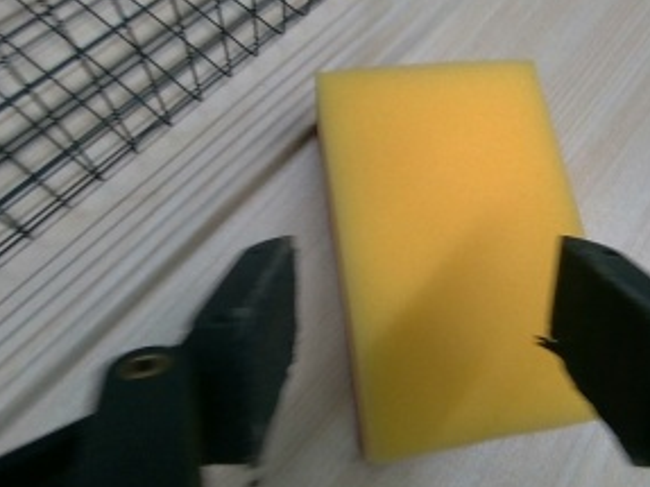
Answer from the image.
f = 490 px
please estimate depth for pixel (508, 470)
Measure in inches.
Close to 5.6 in.
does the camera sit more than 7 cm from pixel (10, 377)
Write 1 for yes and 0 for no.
1
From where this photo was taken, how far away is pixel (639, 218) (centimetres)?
16.8 cm, roughly.
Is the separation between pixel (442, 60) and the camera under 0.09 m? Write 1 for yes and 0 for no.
0
